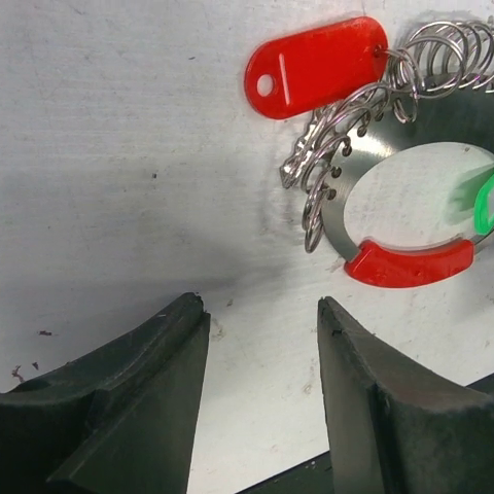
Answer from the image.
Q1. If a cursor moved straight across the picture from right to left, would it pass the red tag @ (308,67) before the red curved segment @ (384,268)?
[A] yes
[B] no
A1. B

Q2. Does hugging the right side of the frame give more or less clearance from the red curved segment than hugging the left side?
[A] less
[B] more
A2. A

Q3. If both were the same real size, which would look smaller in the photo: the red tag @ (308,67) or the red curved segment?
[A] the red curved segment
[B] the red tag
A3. A

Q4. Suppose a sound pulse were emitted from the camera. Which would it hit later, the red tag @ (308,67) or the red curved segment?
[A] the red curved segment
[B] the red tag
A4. A

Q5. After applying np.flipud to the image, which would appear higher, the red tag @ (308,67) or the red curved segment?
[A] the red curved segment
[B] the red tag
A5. A

